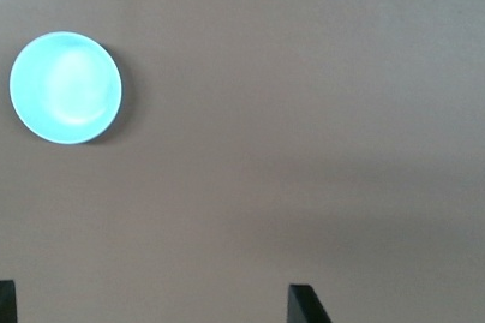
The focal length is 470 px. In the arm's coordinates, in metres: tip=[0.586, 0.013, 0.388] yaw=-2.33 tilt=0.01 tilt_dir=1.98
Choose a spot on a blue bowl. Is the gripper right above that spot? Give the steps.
Blue bowl: at (65, 88)
Spot straight below the gripper: (175, 135)
Gap right in the image ≈ -0.127 m
Gap up in the image ≈ 0.057 m
Image right, in the arm's axes = (cos(yaw), sin(yaw)) = (cos(-2.33), sin(-2.33)) = (-0.688, -0.725)
Image up, in the arm's axes = (-sin(yaw), cos(yaw)) = (0.725, -0.688)
Move = gap right · image right + gap up · image up = -0.127 · (-0.688, -0.725) + 0.057 · (0.725, -0.688) = (0.129, 0.053) m
New position = tip + move = (0.586, 0.013) + (0.129, 0.053) = (0.715, 0.066) m
Length of the move = √(0.129² + 0.053²) = 0.139 m
Lined up (within 0.02 m)? 0.139 ≥ 0.02, so no
